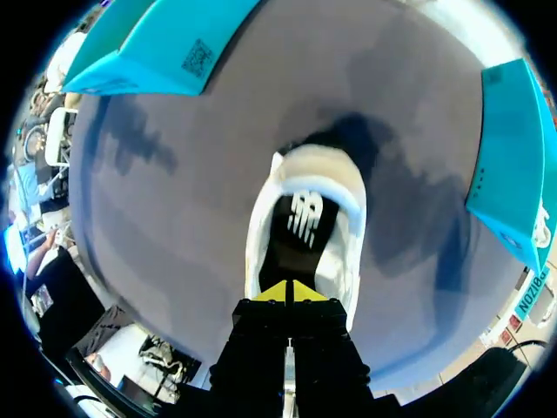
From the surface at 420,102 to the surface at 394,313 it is 33 cm.
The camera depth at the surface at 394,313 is 25 cm.
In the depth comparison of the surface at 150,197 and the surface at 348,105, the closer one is the surface at 348,105.
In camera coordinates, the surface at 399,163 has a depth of 19 cm.
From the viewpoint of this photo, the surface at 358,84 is 16 cm away.
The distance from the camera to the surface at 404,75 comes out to 15 cm.
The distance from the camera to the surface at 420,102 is 16 cm.
